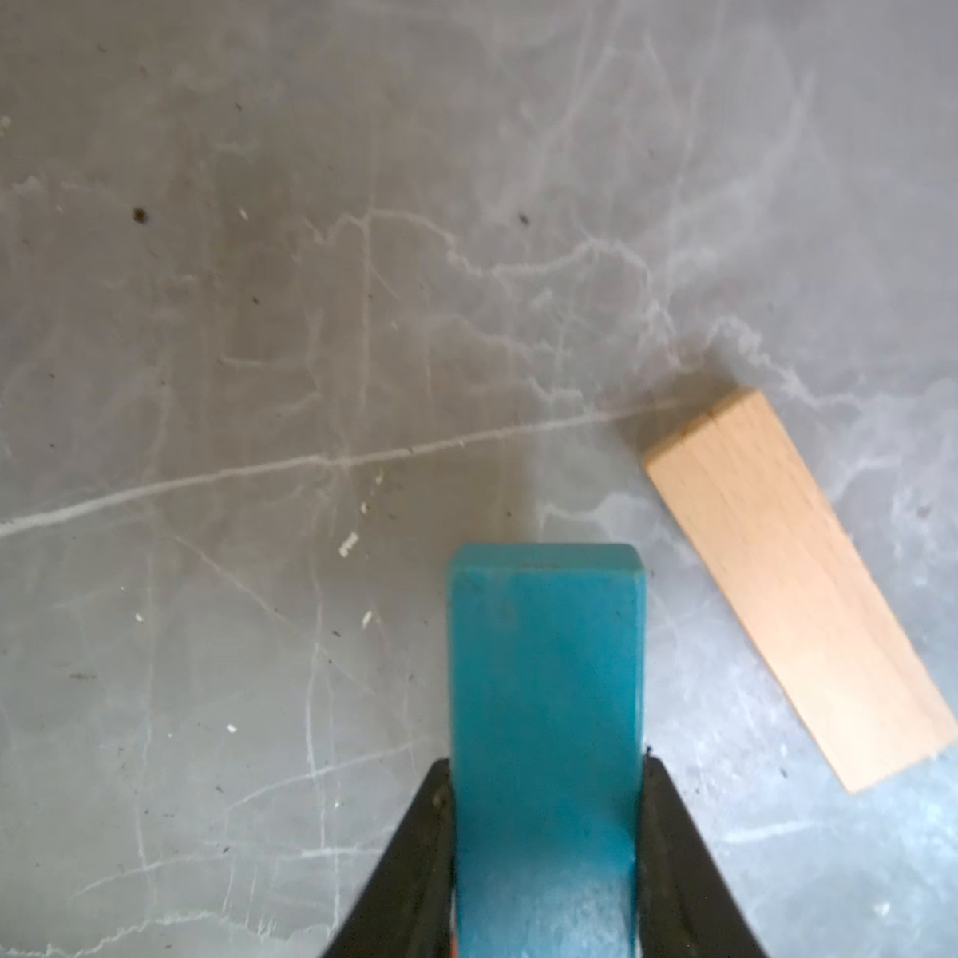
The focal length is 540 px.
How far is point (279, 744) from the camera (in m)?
0.140
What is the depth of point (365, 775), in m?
0.138
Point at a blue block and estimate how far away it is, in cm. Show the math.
Location: (544, 866)
Edges: (452, 751), (642, 751)
Apparent size = 642 - 452 = 190 px
Physical size ≈ 2.8 cm
Distance = focal length × physical size / apparent size = 540 × 2.8 / 190 = 8.0 cm
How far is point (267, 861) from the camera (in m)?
0.146
